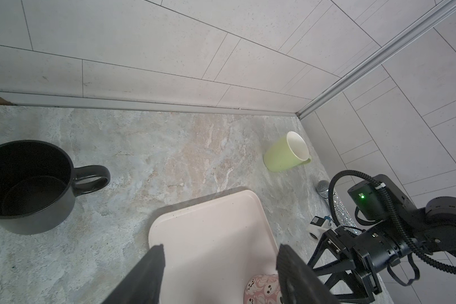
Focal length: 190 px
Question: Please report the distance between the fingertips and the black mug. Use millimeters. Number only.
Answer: 315

